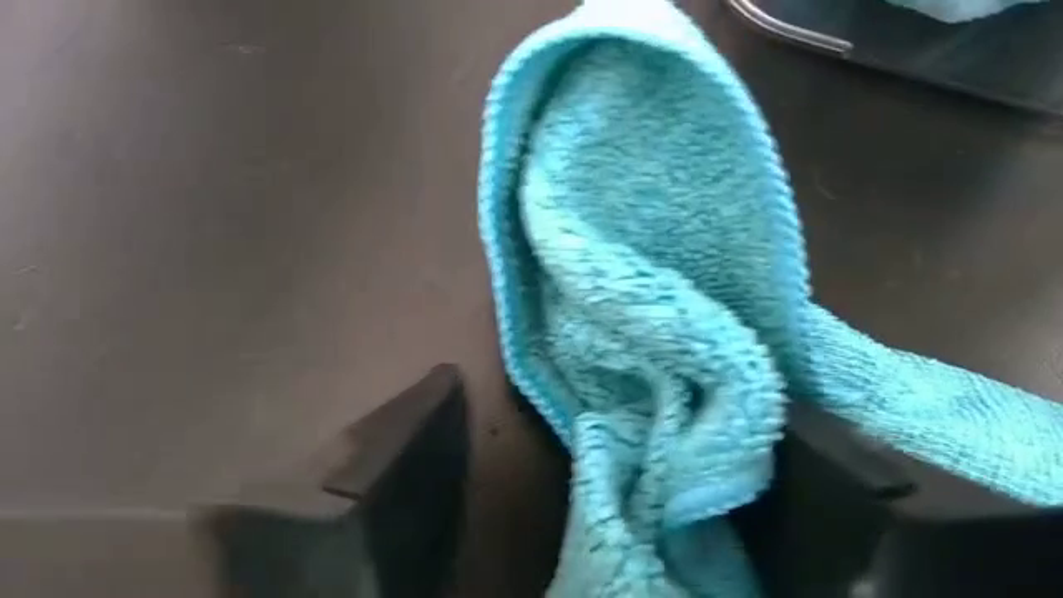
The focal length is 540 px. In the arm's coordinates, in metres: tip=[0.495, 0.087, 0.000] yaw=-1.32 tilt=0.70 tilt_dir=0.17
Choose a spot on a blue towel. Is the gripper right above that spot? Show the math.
Blue towel: pixel (666, 333)
Spot straight below the gripper: (585, 398)
Offset right in the image ≈ 0.007 m
Offset up in the image ≈ 0.003 m
Image right, in the arm's axes = (cos(yaw), sin(yaw)) = (cos(-1.32), sin(-1.32)) = (0.248, -0.969)
Image up, in the arm's axes = (-sin(yaw), cos(yaw)) = (0.969, 0.248)
Move = offset right × image right + offset up × image up = 0.007 × (0.248, -0.969) + 0.003 × (0.969, 0.248) = (0.005, -0.006) m
New position = tip + move = (0.495, 0.087) + (0.005, -0.006) = (0.500, 0.081) m
Length of the move = √(0.005² + (-0.006)²) = 0.008 m
Lined up (within 0.02 m)? 0.008 < 0.02, so yes
